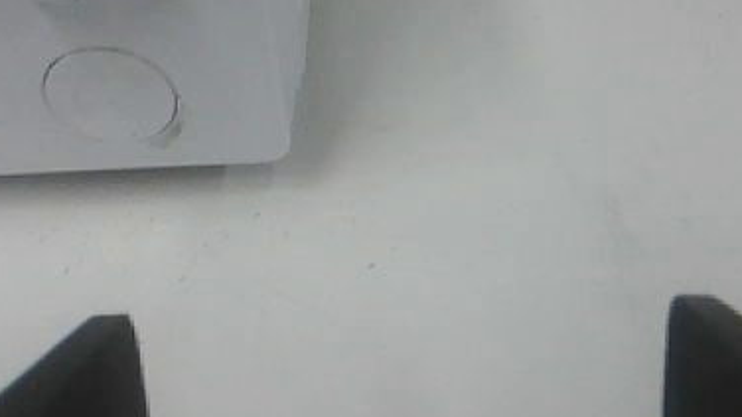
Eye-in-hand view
From the camera, how far is the round button? Roughly is fine. Spell it out. eleven inches
For a 2 inches opening, is the round button narrow enough? yes
